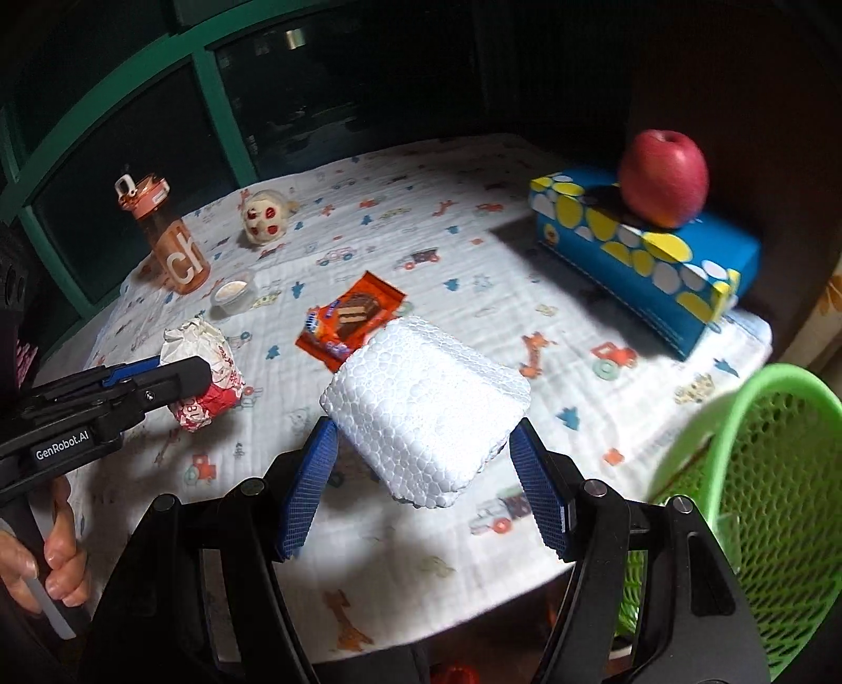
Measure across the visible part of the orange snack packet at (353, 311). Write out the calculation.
Actual size ≈ 10.4 cm
Edges: (308, 353), (386, 282)
Size in the image = √((386 - 308)² + (353 - 282)²) = 105 px
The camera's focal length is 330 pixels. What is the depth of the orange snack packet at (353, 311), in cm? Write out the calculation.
Depth = focal length × actual size / size in the image = 330 × 10.4 / 105 = 32.7 cm
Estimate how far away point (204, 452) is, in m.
0.245
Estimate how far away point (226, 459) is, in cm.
23.9
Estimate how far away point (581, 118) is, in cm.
48.7
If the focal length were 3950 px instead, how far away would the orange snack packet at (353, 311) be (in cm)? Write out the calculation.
Depth = focal length × actual size / size in the image = 3950 × 10.4 / 105 = 391.2 cm
